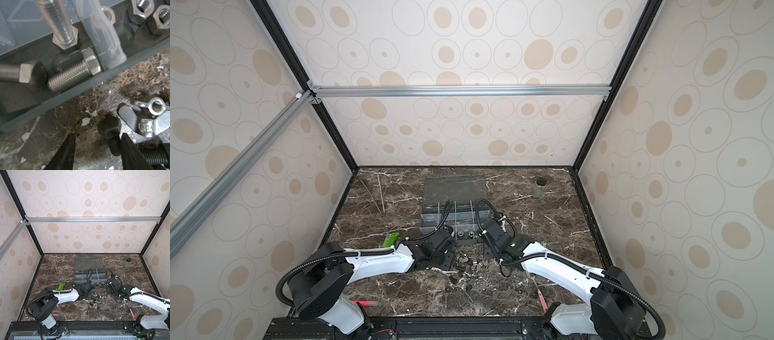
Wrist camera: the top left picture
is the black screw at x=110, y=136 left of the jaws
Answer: No.
